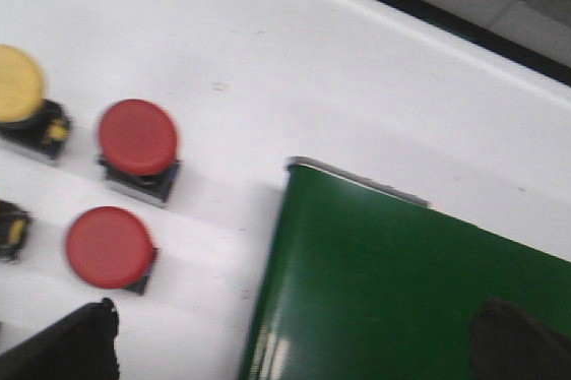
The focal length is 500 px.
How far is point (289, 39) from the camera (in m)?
0.357
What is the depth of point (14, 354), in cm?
7.5
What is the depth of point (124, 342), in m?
0.287
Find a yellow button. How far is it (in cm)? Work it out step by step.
Position in the image: (8, 80)
Edges: (8, 46), (8, 121)
Apparent size = 121 - 46 = 75 px
Physical size ≈ 3.6 cm
Depth = focal length × physical size / apparent size = 500 × 3.6 / 75 = 24.0 cm
